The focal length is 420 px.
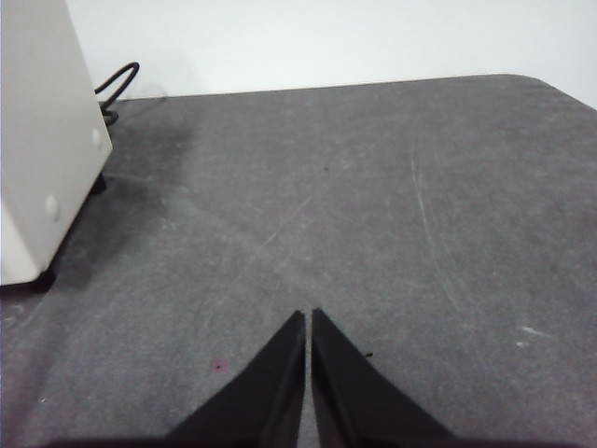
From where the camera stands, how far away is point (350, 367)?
0.09 m

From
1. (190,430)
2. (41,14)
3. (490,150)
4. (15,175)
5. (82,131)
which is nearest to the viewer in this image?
(190,430)

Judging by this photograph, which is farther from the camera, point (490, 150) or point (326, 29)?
point (326, 29)

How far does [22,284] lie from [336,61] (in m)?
0.52

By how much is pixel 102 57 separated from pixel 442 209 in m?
0.54

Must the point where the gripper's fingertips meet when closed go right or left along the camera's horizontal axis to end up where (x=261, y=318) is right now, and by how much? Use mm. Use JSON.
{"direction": "left", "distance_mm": 30}

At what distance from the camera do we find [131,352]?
26.0 centimetres

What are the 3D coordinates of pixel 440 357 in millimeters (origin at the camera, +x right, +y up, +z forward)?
(80, -79, 249)

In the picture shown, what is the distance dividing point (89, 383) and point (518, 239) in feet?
1.05

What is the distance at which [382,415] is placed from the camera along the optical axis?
7.1cm

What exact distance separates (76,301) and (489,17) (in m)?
0.66

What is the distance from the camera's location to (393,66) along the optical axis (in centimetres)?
66.7

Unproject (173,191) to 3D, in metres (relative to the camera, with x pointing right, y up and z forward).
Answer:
(-0.131, 0.031, 0.419)

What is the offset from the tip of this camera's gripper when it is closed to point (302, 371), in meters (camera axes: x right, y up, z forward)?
(-0.002, -0.009, -0.015)

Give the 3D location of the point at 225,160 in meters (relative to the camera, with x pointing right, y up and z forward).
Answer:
(-0.091, 0.070, 0.473)

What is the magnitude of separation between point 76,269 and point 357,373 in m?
0.30

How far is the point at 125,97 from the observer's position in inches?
25.85

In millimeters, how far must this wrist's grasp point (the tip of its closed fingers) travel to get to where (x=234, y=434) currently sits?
58

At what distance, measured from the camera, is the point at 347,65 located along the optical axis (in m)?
0.66

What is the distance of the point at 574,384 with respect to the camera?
0.23 meters

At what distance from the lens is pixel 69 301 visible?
29.6 centimetres

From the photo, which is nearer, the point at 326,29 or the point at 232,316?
the point at 232,316

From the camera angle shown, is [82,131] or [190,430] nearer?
[190,430]

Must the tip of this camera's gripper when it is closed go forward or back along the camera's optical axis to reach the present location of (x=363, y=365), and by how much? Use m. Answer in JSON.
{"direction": "back", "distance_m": 0.035}

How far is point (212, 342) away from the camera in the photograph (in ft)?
0.87

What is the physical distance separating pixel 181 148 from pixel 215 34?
222 millimetres

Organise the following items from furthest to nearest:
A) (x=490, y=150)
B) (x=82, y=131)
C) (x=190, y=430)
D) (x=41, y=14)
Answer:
(x=490, y=150) → (x=82, y=131) → (x=41, y=14) → (x=190, y=430)
